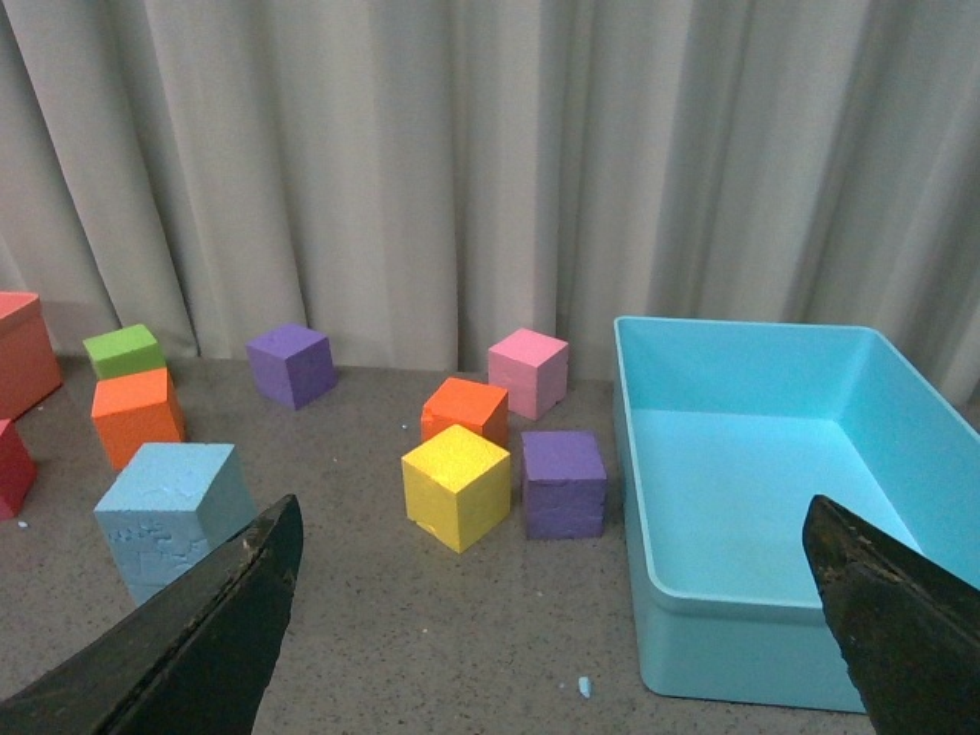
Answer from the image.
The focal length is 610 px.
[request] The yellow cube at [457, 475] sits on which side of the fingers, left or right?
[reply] Left
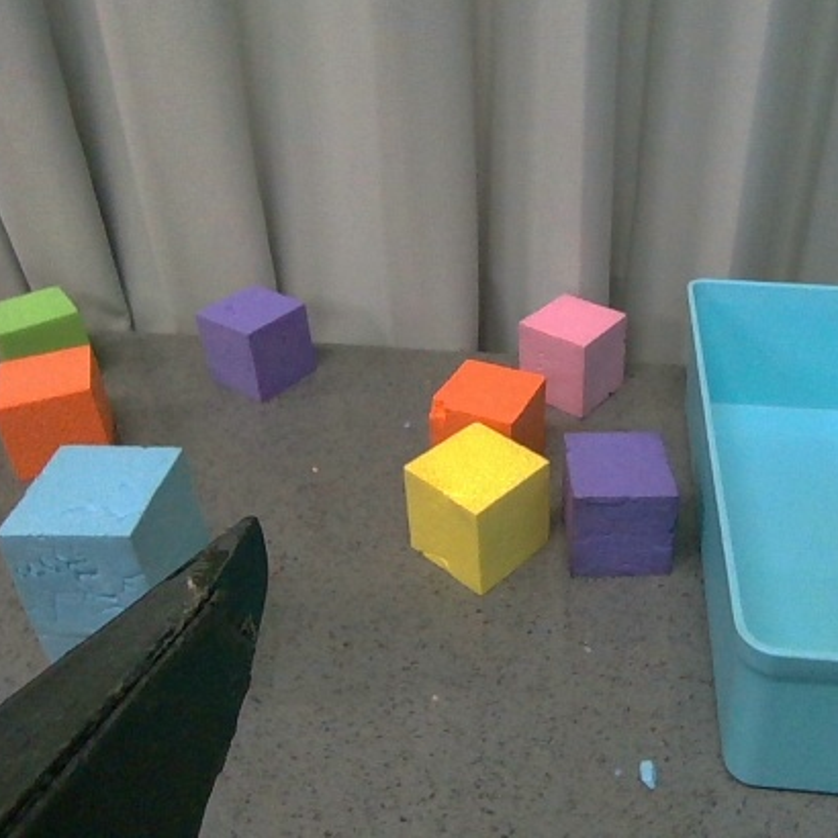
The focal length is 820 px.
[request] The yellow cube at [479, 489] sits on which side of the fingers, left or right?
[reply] Left
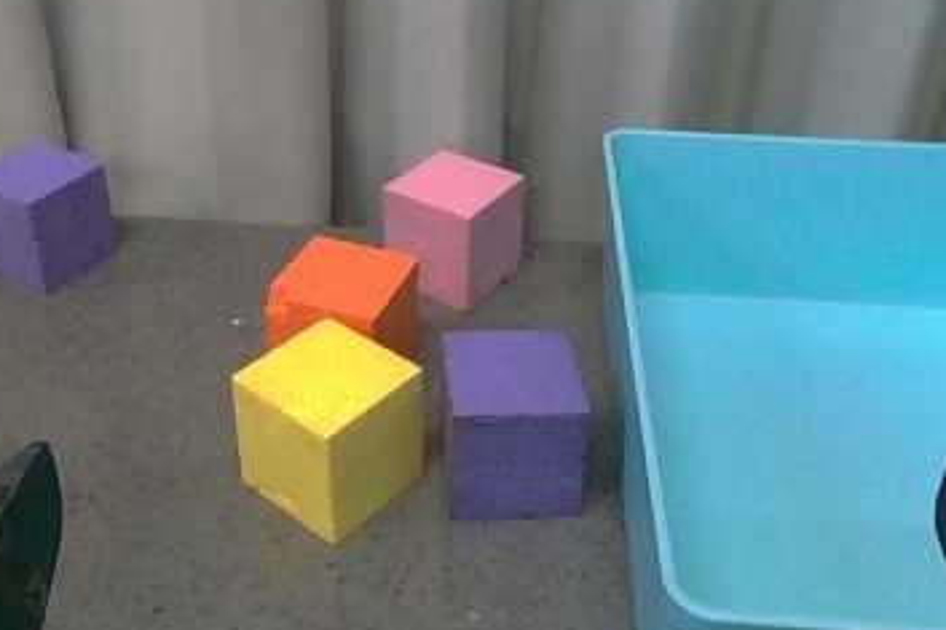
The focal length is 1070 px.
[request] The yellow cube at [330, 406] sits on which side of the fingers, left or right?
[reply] Left
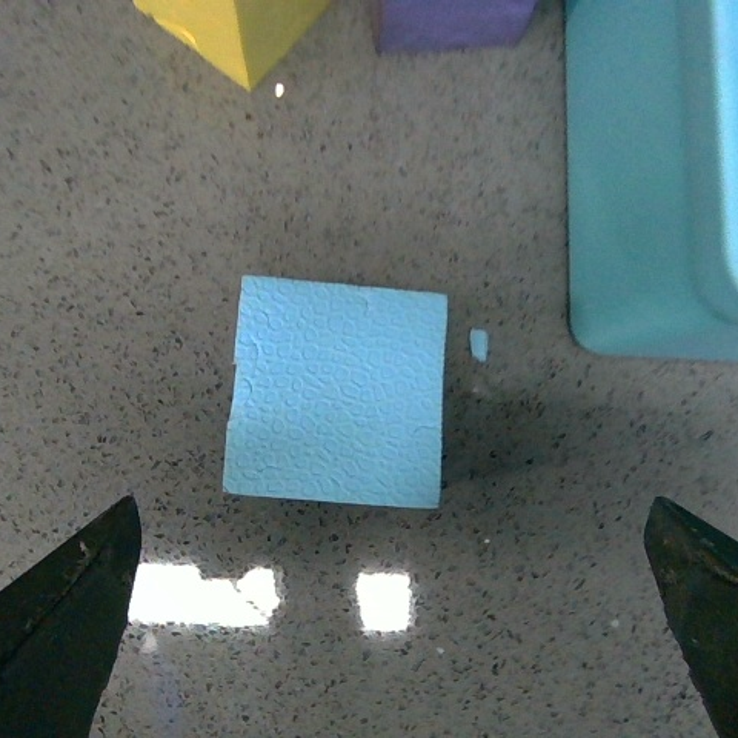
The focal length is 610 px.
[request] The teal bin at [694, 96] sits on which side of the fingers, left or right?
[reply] Right
